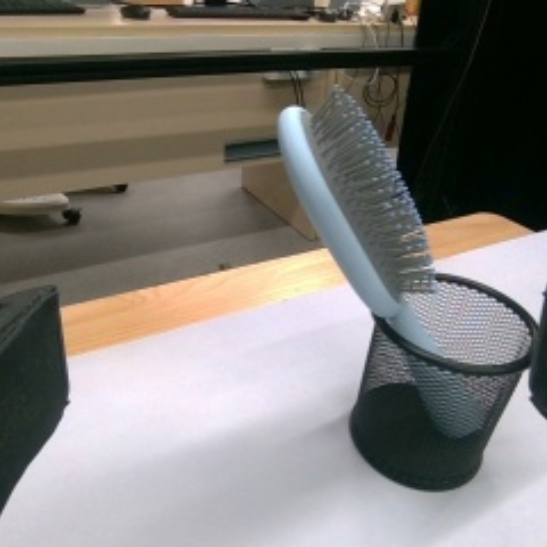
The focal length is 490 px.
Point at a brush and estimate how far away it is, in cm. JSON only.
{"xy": [347, 183], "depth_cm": 21.3}
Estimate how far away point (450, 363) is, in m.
0.233
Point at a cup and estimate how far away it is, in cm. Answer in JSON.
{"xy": [482, 329], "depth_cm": 29.7}
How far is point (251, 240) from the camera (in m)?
1.841
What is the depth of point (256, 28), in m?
1.360
